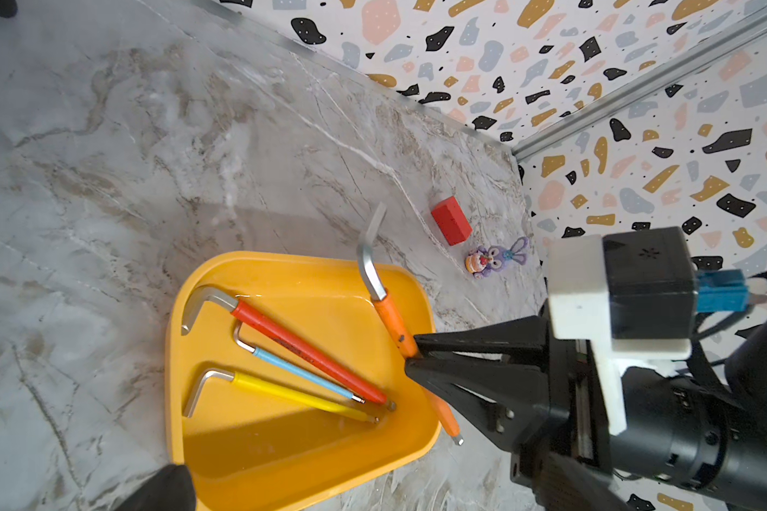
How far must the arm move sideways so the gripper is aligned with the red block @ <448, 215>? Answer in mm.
112 to the right
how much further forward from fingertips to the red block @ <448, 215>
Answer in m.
0.426
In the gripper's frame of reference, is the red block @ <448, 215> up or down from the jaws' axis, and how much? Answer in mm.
75 down
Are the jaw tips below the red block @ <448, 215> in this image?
yes
